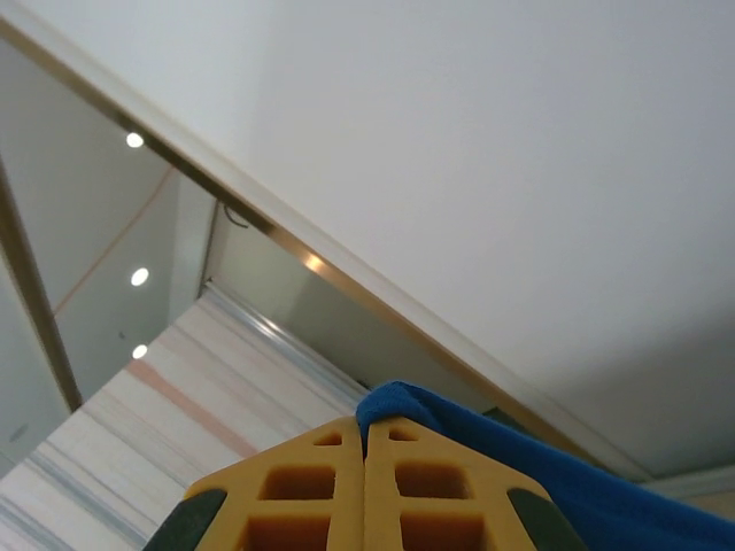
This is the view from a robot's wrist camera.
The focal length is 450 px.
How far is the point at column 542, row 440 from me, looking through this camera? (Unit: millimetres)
Around 984 millimetres
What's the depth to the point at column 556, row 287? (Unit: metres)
Around 0.728 metres
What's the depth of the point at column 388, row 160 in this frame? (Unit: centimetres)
Around 71.7 centimetres
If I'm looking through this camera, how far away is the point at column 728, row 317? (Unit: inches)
Around 24.6 inches
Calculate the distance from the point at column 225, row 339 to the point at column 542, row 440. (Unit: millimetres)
Around 740 millimetres
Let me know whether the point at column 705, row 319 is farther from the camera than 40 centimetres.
Yes
